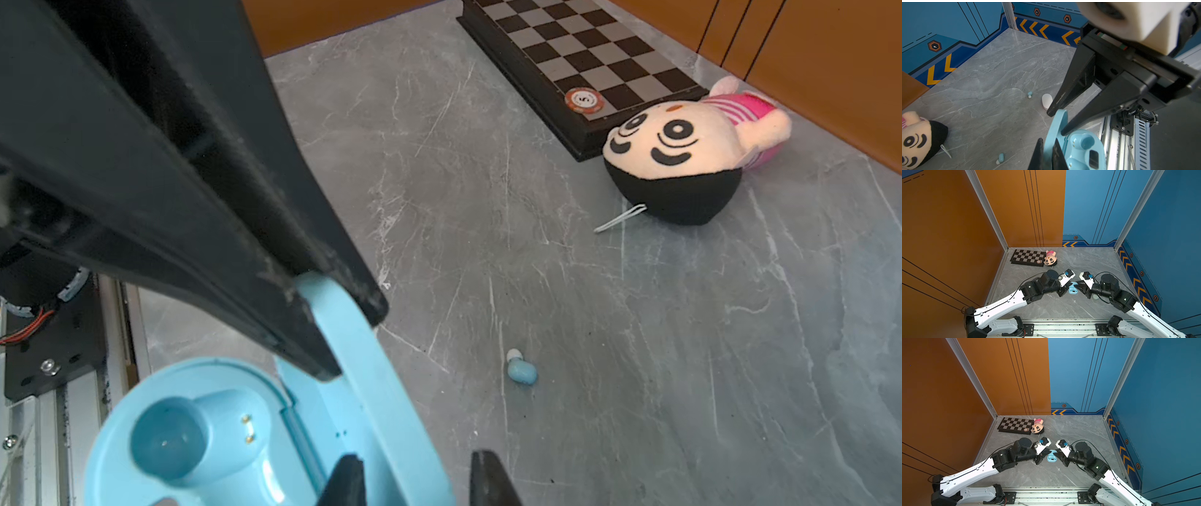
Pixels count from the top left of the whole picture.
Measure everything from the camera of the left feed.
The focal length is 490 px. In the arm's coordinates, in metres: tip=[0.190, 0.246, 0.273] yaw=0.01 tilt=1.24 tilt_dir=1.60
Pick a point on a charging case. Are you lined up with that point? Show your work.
Charging case: pixel (201, 476)
Where the gripper would land if lowered straight down: (411, 475)
Gap right in the picture ≈ -0.040 m
Gap up in the picture ≈ 0.000 m
Picture right, in the arm's axes = (cos(yaw), sin(yaw)) = (cos(0.01), sin(0.01)) = (1.000, 0.010)
Picture up, in the arm's axes = (-sin(yaw), cos(yaw)) = (-0.010, 1.000)
Move = gap right × picture right + gap up × picture up = -0.040 × (1.000, 0.010) + 0.000 × (-0.010, 1.000) = (-0.040, 0.000) m
New position = tip + move = (0.190, 0.246) + (-0.040, 0.000) = (0.150, 0.246) m
Distance to move = √((-0.040)² + 0.000²) = 0.040 m
Lined up (within 0.02 m)? 0.040 ≥ 0.02, so no
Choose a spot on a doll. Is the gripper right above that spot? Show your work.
Doll: pixel (679, 152)
Where the gripper would land if lowered straight down: (411, 475)
Gap right in the picture ≈ 0.214 m
Gap up in the picture ≈ 0.275 m
Picture right, in the arm's axes = (cos(yaw), sin(yaw)) = (cos(0.01), sin(0.01)) = (1.000, 0.010)
Picture up, in the arm's axes = (-sin(yaw), cos(yaw)) = (-0.010, 1.000)
Move = gap right × picture right + gap up × picture up = 0.214 × (1.000, 0.010) + 0.275 × (-0.010, 1.000) = (0.211, 0.277) m
New position = tip + move = (0.190, 0.246) + (0.211, 0.277) = (0.401, 0.523) m
Distance to move = √(0.211² + 0.277²) = 0.348 m
Lined up (within 0.02 m)? 0.348 ≥ 0.02, so no
